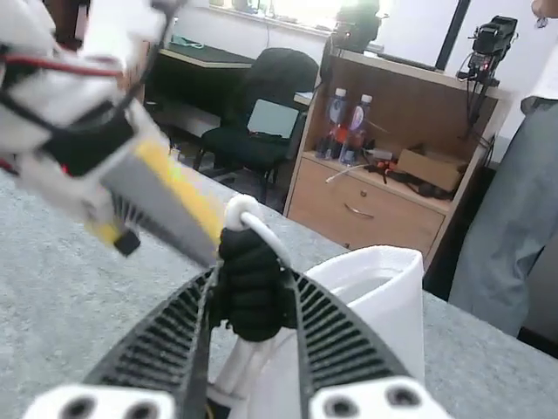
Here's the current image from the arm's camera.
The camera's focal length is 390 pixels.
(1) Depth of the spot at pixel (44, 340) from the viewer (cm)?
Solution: Roughly 33.3 centimeters from the viewpoint.
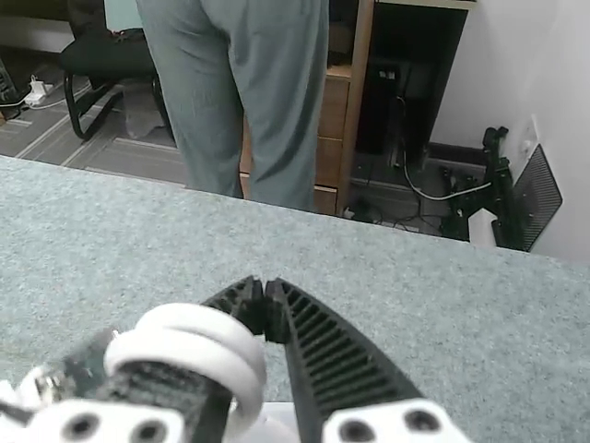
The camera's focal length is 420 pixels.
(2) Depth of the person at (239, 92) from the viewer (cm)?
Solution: Roughly 84.2 centimeters from the viewpoint.
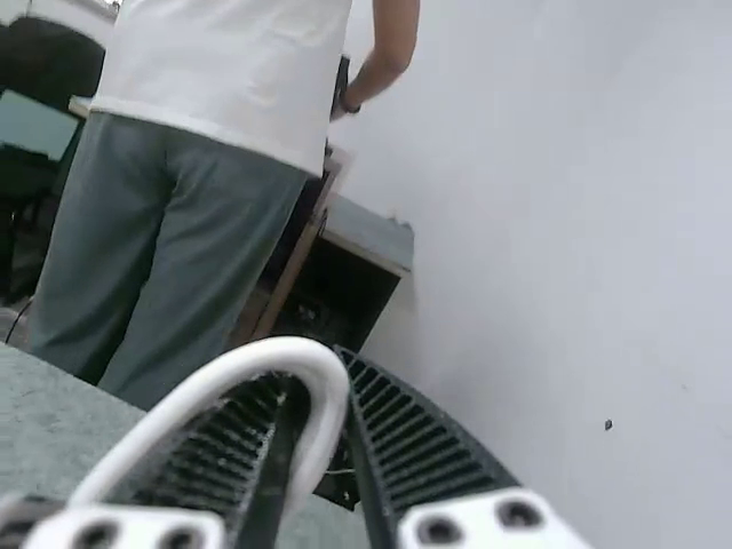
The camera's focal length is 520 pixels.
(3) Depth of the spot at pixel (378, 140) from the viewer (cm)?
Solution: Roughly 157.2 centimeters from the viewpoint.
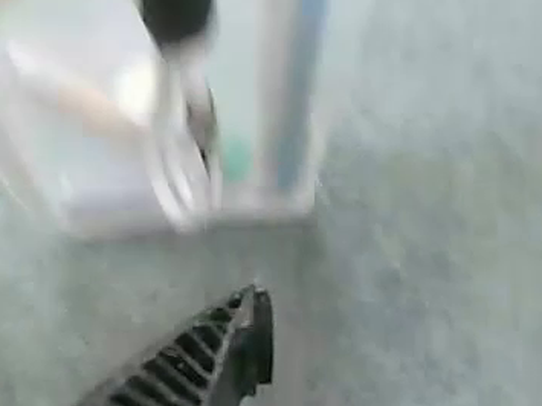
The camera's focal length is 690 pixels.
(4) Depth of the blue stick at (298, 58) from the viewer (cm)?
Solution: Roughly 22.1 centimeters from the viewpoint.
